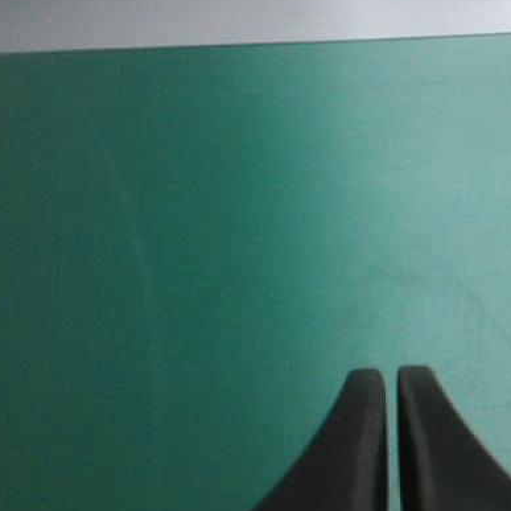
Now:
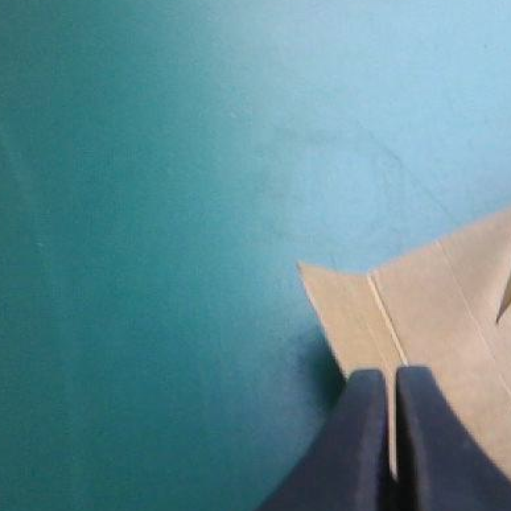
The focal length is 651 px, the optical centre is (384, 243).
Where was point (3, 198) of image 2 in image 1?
[132, 306]
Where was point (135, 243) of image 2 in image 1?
[232, 358]
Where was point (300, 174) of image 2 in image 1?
[386, 310]
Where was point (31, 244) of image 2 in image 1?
[146, 349]
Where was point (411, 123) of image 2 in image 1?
[496, 272]
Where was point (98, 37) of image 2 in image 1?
[233, 178]
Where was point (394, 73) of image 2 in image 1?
[485, 225]
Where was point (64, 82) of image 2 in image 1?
[199, 213]
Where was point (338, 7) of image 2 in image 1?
[440, 164]
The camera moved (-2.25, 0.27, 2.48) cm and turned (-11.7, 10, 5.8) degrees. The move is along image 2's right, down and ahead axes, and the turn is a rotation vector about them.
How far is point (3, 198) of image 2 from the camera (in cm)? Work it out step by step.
Same point in image 1: (132, 306)
Lens distortion: too large to triangulate
Estimated depth ≈ 38.3 cm
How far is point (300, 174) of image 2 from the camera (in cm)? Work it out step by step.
Same point in image 1: (386, 310)
Lens distortion: small
With the camera's turn undone = (386, 310) rotated by (11.7, -10, -5.8) degrees = (271, 182)
Parallax in x = 271 − 300 = -29 px
Pixels from centre = 271 − 384 = -113 px
Depth = (focal length × move right − pixels from centre × move ahead) / parallax = (651 × (-2.25) − (-113) × 2.48) / (-29) = (-1464.75 − (-280.24)) / (-29) = -1184.51 / (-29) = 40.8 cm
